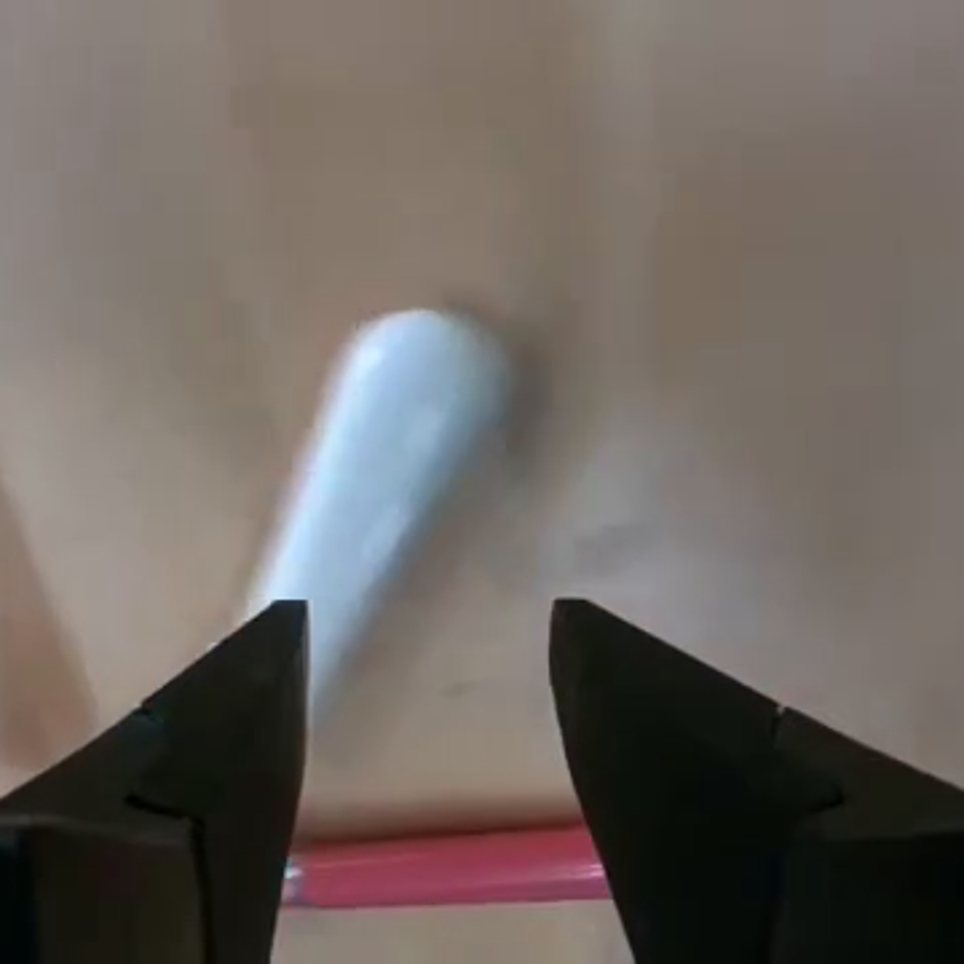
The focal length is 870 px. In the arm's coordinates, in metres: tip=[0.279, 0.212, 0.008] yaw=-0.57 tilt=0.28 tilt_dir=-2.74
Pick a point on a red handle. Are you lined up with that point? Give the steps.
Red handle: at (435, 866)
Going straight down, the gripper lands at: (452, 554)
Offset right in the image ~ 0.000 m
Offset up in the image ~ -0.069 m
Image right, in the arm's axes = (cos(yaw), sin(yaw)) = (cos(-0.57), sin(-0.57)) = (0.842, -0.540)
Image up, in the arm's axes = (-sin(yaw), cos(yaw)) = (0.540, 0.842)
Move = offset right * image right + offset up * image up = 0.000 * (0.842, -0.540) + (-0.069) * (0.540, 0.842) = (-0.037, -0.058) m
Target = tip + move = (0.279, 0.212) + (-0.037, -0.058) = (0.242, 0.154) m
Distance to move = sqrt((-0.037)**2 + (-0.058)**2) = 0.069 m
Lined up (within 0.02 m)? 0.069 >= 0.02, so no
